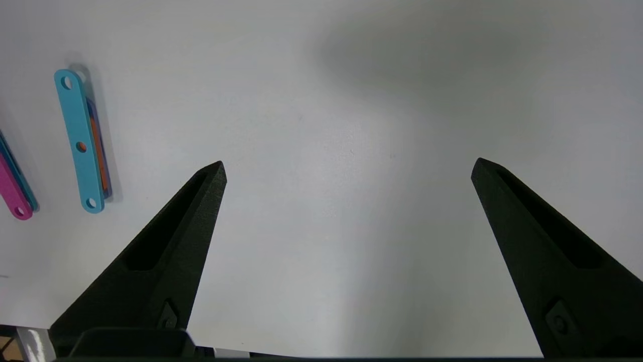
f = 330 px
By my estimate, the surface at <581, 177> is 22.2 cm from the camera.
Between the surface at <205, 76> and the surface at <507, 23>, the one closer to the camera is the surface at <507, 23>.
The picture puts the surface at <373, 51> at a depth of 21.5 cm.
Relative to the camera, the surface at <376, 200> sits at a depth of 25.0 cm.
